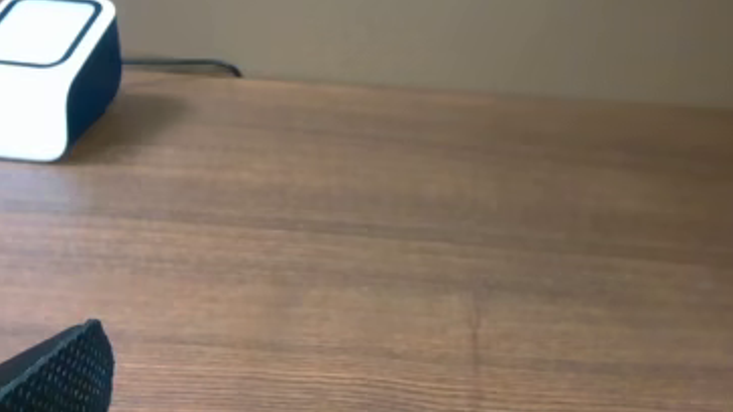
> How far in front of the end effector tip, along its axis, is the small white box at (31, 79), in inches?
13.4 in
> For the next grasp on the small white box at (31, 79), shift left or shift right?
left
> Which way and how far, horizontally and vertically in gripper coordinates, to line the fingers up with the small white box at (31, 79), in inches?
left 10.7 in and down 3.5 in
